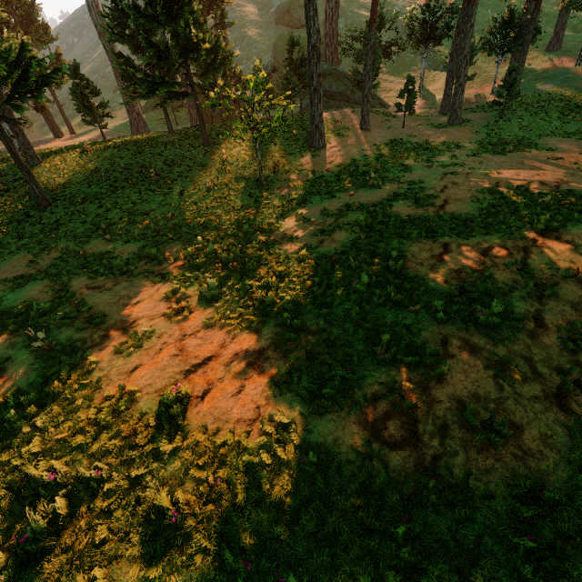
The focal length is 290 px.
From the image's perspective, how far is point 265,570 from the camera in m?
3.81

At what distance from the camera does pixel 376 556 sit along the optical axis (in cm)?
383

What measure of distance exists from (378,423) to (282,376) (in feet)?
6.96

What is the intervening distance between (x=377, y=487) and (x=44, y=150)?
114 feet

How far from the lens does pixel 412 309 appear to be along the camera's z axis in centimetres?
729

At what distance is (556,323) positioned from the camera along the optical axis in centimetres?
671

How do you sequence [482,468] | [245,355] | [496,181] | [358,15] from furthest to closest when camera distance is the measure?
[358,15]
[496,181]
[245,355]
[482,468]

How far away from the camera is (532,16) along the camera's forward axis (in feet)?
79.4

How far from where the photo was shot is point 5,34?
14297 mm

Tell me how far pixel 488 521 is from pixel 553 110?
1279 inches

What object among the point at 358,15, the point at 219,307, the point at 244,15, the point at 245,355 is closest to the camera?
the point at 245,355

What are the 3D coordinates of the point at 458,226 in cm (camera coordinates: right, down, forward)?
(596, -228, 1034)

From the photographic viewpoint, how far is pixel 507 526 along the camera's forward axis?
156 inches

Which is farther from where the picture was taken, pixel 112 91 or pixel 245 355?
pixel 112 91

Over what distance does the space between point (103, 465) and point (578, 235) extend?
13433 millimetres

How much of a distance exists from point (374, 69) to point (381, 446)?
32978 mm

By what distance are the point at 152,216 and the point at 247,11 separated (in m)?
59.6

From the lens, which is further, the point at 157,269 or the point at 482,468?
the point at 157,269

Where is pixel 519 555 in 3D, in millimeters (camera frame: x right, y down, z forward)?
(2933, 3388, 3732)

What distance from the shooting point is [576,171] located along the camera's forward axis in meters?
14.6

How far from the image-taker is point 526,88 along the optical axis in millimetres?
28719

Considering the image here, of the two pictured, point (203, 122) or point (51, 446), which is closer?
point (51, 446)

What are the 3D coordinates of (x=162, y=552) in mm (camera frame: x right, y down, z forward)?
(-1824, 3706, 4125)
